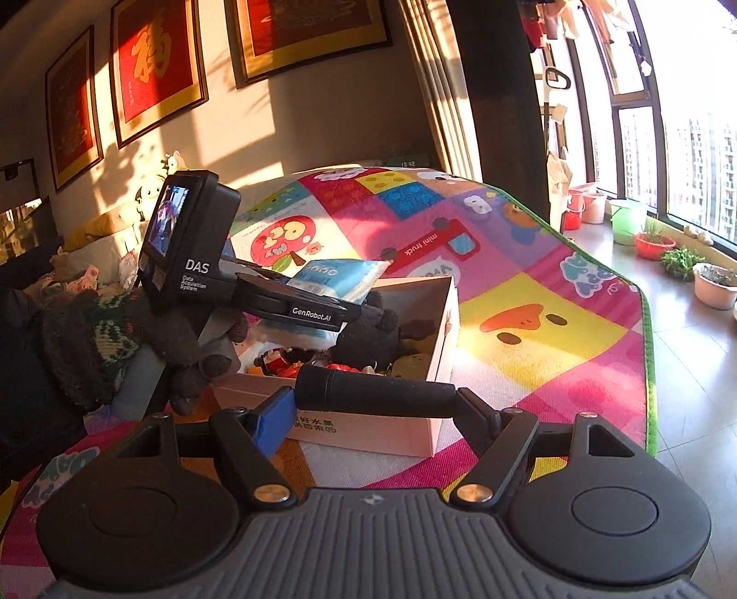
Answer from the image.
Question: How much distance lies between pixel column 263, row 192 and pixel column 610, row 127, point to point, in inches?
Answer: Approx. 122.7 inches.

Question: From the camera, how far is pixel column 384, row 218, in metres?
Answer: Approx. 0.595 metres.

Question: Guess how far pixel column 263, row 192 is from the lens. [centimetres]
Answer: Approx. 129.9 centimetres.

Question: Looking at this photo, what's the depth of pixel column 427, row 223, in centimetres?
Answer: Approx. 57.1 centimetres.

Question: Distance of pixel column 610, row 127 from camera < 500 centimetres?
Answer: Yes.

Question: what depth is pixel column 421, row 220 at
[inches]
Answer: Approx. 22.7 inches.

